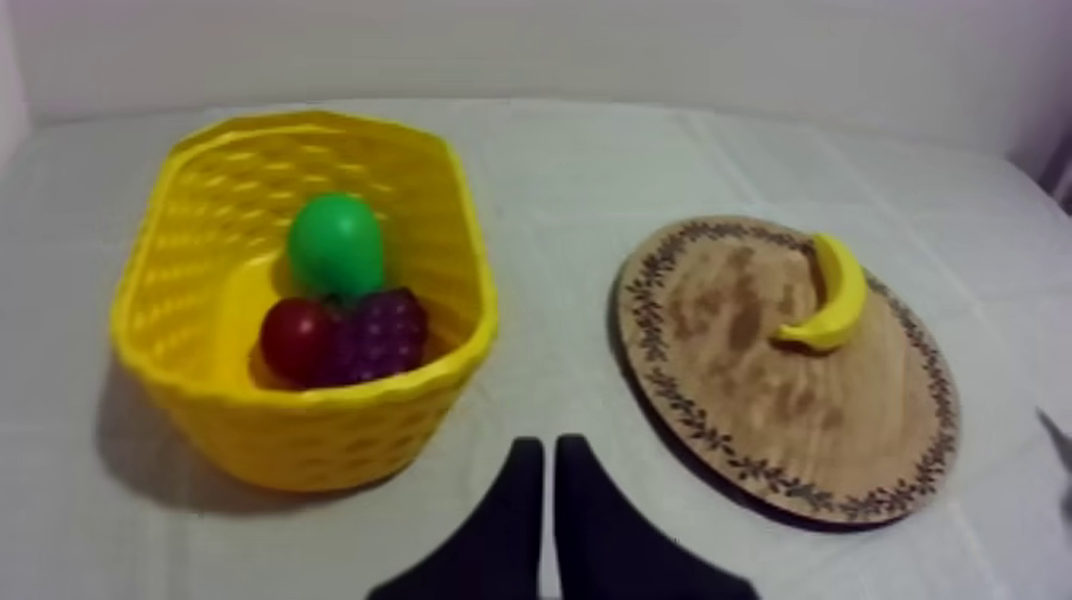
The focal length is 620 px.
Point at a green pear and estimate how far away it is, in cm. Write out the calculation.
Pixel: (335, 243)
Edge pixels: (336, 193), (336, 296)
Span in pixels = 296 - 193 = 103 px
Actual span ≈ 6.5 cm
Distance from the camera = focal length × actual span / span in pixels = 620 × 6.5 / 103 = 39.1 cm
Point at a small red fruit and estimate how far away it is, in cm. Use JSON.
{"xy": [299, 337], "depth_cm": 32.3}
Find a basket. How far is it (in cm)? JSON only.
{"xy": [303, 449], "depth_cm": 25.8}
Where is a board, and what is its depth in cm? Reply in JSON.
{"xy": [800, 417], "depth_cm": 36.2}
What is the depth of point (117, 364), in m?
0.347
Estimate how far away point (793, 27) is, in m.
0.656
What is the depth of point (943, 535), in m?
0.325
